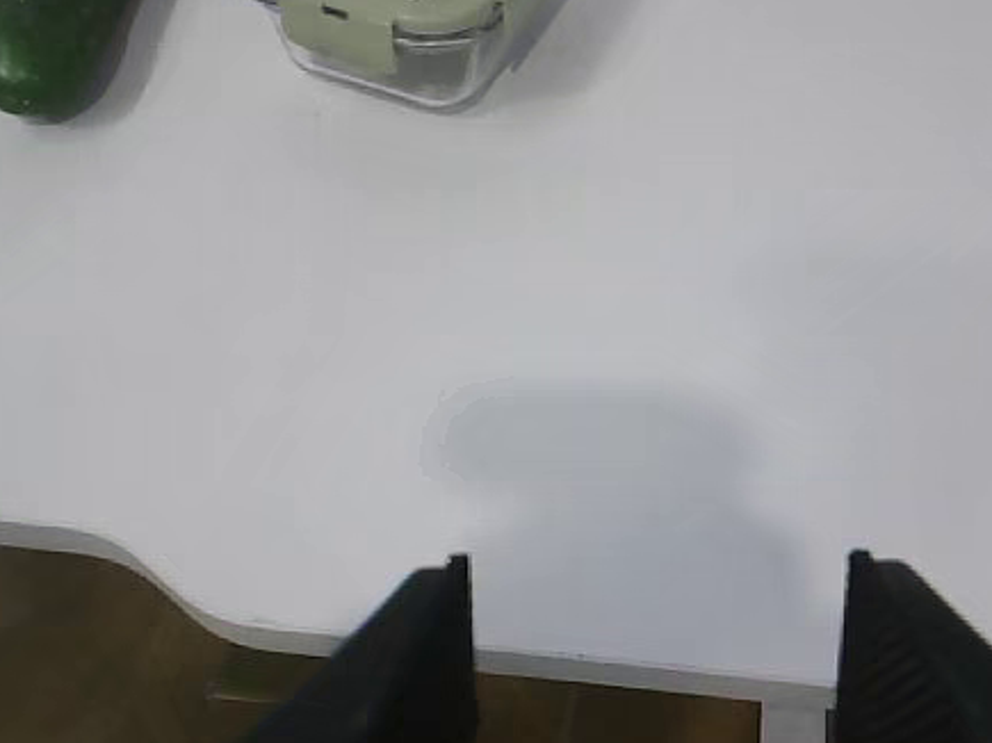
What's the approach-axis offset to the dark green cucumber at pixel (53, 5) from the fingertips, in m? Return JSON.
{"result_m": 0.352}

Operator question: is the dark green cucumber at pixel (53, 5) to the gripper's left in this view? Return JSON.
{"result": true}

